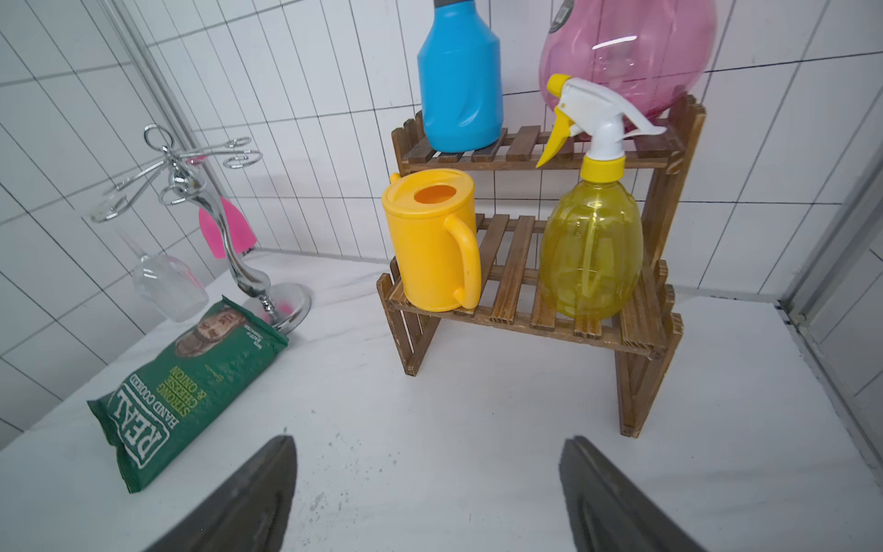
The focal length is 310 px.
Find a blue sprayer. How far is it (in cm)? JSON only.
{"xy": [458, 82], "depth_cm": 32.2}
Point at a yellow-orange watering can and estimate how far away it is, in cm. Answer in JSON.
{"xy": [430, 239], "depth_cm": 29.7}
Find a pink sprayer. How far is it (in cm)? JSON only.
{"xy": [631, 48], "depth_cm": 27.7}
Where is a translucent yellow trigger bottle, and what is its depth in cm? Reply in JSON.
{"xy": [593, 249], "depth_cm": 26.8}
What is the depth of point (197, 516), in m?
0.062
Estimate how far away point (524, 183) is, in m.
0.539
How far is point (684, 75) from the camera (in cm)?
26.9
